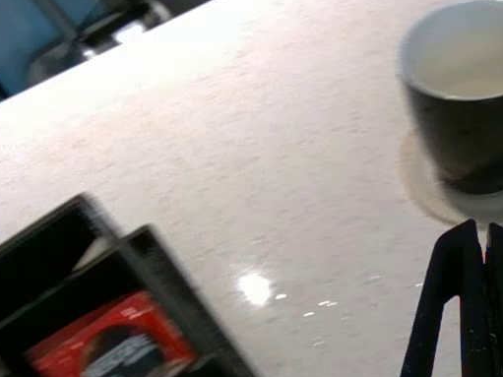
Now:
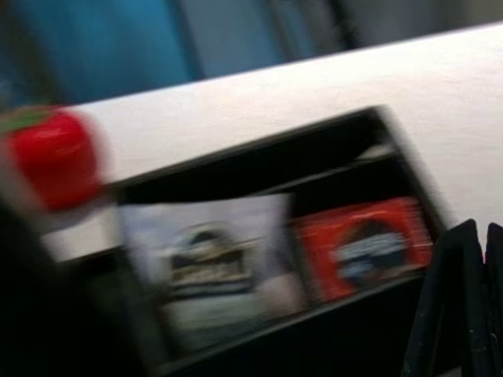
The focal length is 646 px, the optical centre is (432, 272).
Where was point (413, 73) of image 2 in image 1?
[156, 79]
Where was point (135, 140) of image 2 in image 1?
out of view
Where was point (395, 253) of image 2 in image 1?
[145, 357]
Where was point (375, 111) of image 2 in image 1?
[78, 203]
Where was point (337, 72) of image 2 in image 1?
[69, 99]
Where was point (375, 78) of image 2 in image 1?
[113, 97]
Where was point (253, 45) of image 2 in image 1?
[22, 7]
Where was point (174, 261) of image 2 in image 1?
out of view
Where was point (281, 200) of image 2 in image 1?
out of view
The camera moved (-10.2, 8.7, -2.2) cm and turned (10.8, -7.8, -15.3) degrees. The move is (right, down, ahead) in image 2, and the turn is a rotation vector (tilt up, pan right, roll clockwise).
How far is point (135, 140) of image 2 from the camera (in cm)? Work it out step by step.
In image 1: out of view, so can't triangulate
Depth by eye ≈ 54.2 cm
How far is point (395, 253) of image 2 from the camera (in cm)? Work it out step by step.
In image 1: (145, 357)
Lens distortion: small
With the camera's turn undone = (145, 357) rotated by (-10.8, 7.8, 15.3) degrees = (209, 409)
Parallax in x = 209 - 395 = -186 px
Pixels from centre = 209 - 432 = -223 px
Depth = (focal length × move right - pixels from centre × move ahead) / parallax = (646 × (-10.2) - (-223) × (-2.2)) / (-186) = (-6589.2 - 490.6) / (-186) = -7079.8 / (-186) = 38.1 cm
